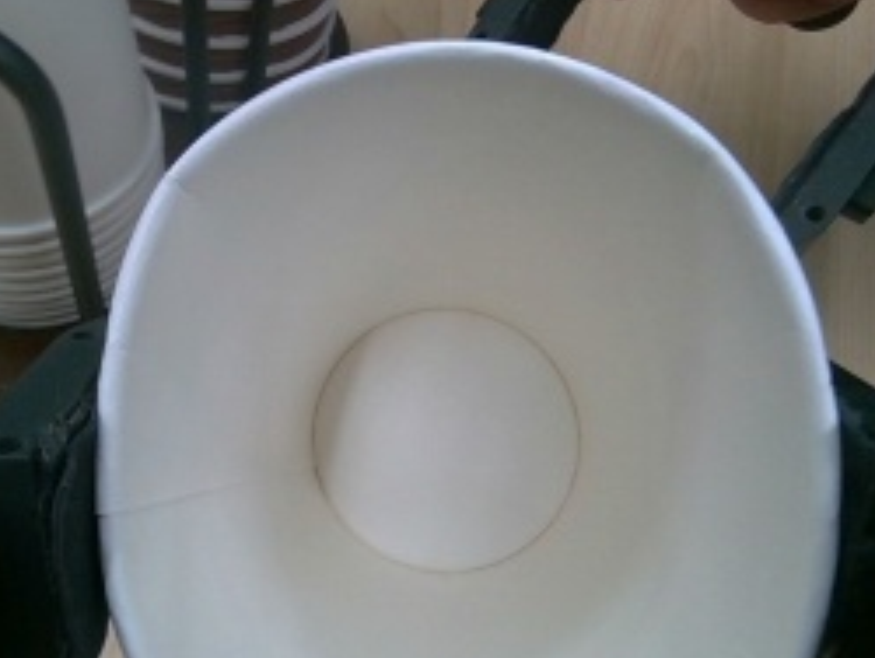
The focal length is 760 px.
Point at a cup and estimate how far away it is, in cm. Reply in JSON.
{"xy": [456, 281], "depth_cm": 10.5}
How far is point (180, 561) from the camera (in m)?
0.081
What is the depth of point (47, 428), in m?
0.069
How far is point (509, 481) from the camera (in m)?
0.116
